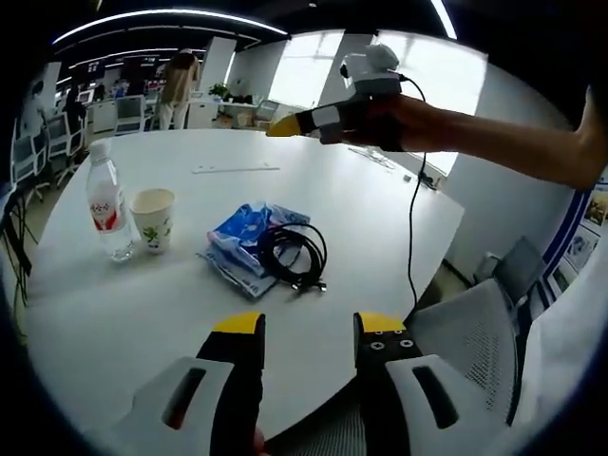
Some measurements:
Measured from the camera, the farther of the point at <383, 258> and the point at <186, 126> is the point at <186, 126>.
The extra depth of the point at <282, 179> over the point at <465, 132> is 42 centimetres.
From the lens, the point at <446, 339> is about 20 centimetres away.
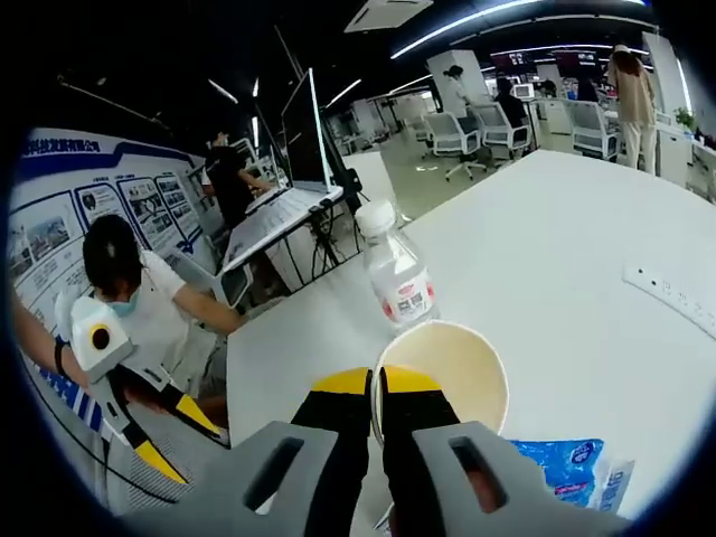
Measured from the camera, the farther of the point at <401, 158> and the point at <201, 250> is the point at <401, 158>.
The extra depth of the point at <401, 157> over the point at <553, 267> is 437 centimetres.
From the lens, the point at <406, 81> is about 429 centimetres away.
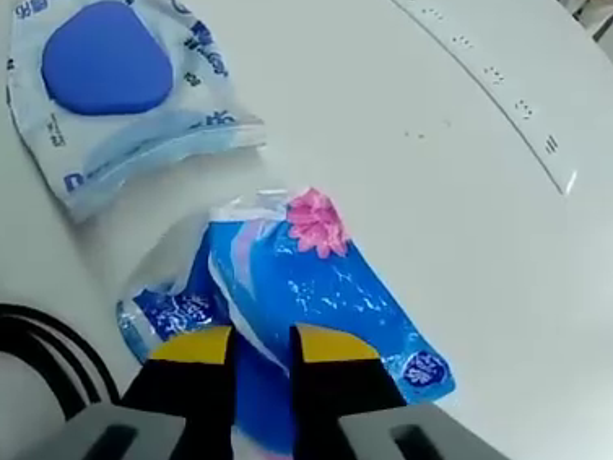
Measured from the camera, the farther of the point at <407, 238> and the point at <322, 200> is the point at <407, 238>.
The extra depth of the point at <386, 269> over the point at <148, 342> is 5 centimetres.
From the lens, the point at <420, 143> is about 20 centimetres away.
